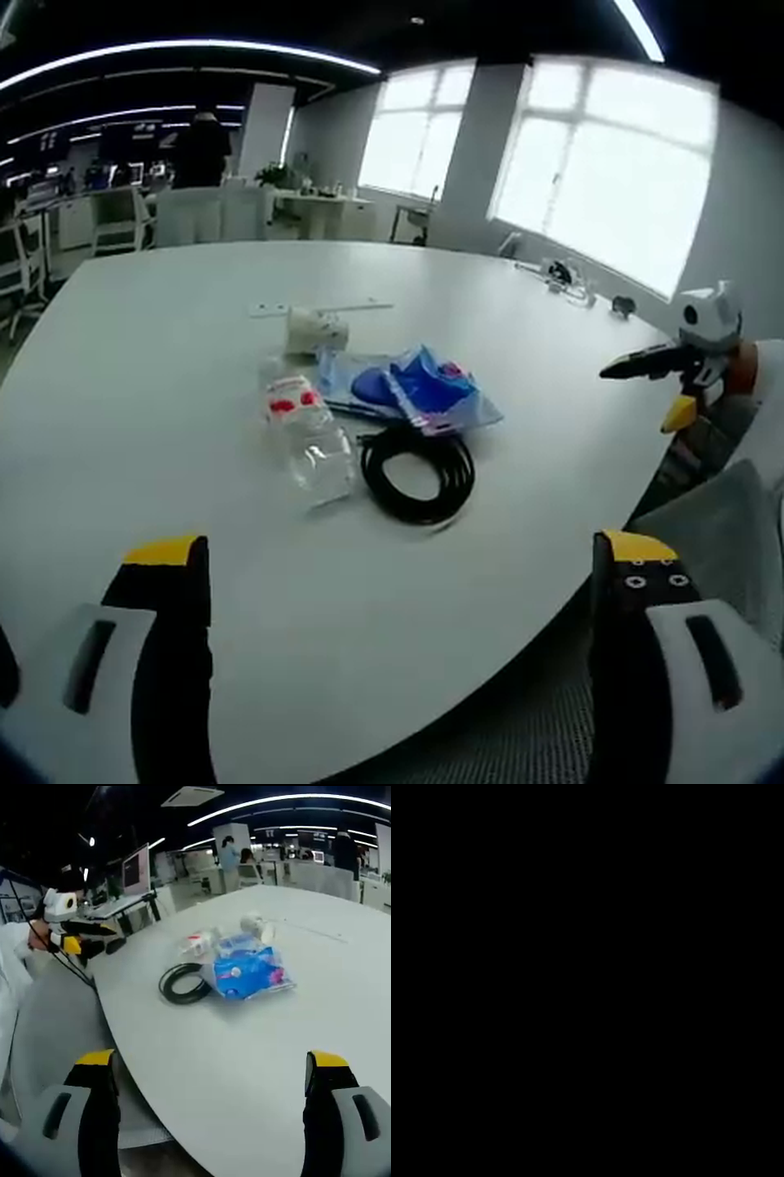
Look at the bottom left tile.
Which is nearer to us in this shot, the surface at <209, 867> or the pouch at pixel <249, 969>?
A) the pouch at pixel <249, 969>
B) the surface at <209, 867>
A
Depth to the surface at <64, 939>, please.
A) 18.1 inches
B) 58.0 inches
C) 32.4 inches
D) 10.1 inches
D
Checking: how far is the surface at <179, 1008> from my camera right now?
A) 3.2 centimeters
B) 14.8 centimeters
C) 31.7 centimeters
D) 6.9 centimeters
C
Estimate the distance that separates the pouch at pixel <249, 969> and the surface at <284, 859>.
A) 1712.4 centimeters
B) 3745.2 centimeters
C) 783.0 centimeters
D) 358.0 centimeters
D
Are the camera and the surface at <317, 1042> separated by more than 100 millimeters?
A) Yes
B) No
A
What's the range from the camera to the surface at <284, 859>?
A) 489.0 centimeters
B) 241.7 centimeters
B
